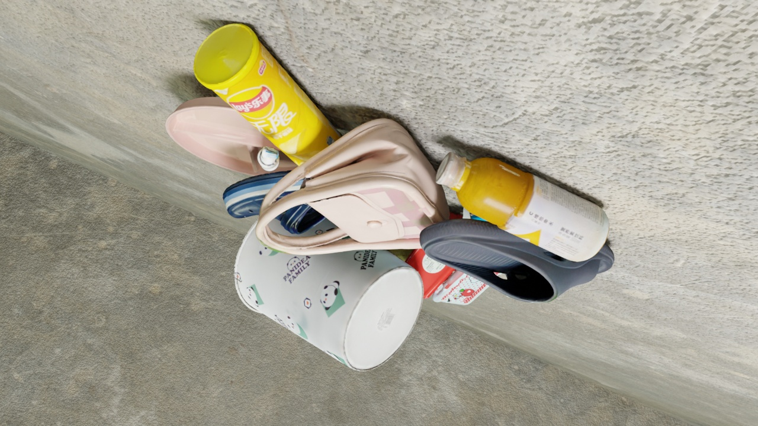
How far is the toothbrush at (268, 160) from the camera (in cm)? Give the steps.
Opposite edges: (268, 146), (268, 172)
Physical size across the line of sight ≈ 3.2 cm
Apparent size = 172 − 146 = 26 px
Focal length ≈ 540 px
Distance from the camera = focal length × physical size / apparent size = 540 × 3.2 / 26 = 66.5 cm
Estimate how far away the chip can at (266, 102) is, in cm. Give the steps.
Opposite edges: (209, 35), (312, 156)
Physical size across the line of sight ≈ 17.9 cm
Apparent size = √((312 − 209)² + (156 − 35)²) = 159 px
Distance from the camera = focal length × physical size / apparent size = 540 × 17.9 / 159 = 60.8 cm
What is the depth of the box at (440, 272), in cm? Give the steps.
Opposite edges: (463, 208), (463, 305)
Physical size across the line of sight ≈ 16.2 cm
Apparent size = 305 − 208 = 97 px
Distance from the camera = focal length × physical size / apparent size = 540 × 16.2 / 97 = 90.2 cm
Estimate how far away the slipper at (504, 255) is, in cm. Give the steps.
Opposite edges: (420, 234), (608, 269)
Physical size across the line of sight ≈ 23.5 cm
Apparent size = √((608 − 420)² + (269 − 234)²) = 191 px
Distance from the camera = focal length × physical size / apparent size = 540 × 23.5 / 191 = 66.4 cm
